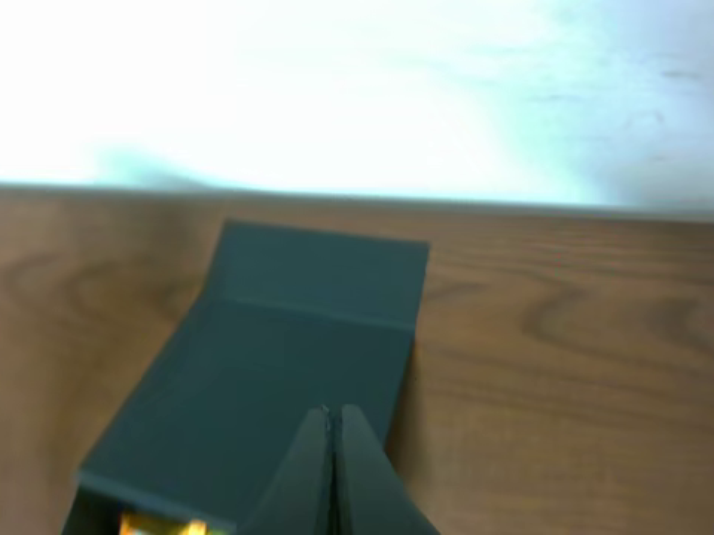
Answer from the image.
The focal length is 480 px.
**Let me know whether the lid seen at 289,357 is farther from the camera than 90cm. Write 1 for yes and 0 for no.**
0

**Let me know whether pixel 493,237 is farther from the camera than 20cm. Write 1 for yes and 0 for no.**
1

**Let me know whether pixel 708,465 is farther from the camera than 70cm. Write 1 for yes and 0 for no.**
0

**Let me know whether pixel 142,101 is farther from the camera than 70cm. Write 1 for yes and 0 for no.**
0

